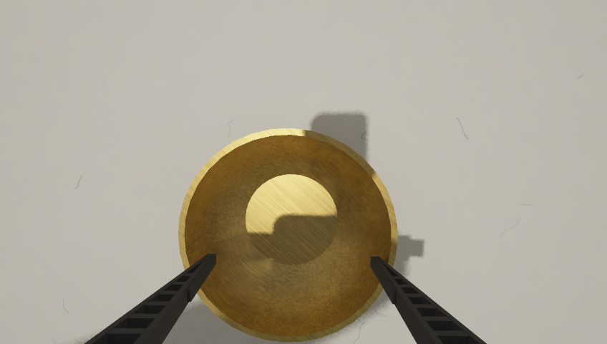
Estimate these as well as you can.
Measured from the camera, the point at <452, 77> is 0.146 meters away.
Measured point to point, the bowl seen at <288, 233> and the point at <340, 126> are 0.072 meters apart.
Taking depth into account, the point at <239, 42> and the point at <196, 58> are 0.027 meters apart.
The range from the camera to the point at <196, 58> is 0.148 meters.
A string stretched from the point at <109, 312> to the point at <294, 167> would measure 0.155 meters.
The depth of the bowl seen at <288, 233> is 0.152 meters.
From the lens, the point at <239, 42> is about 0.146 meters away.
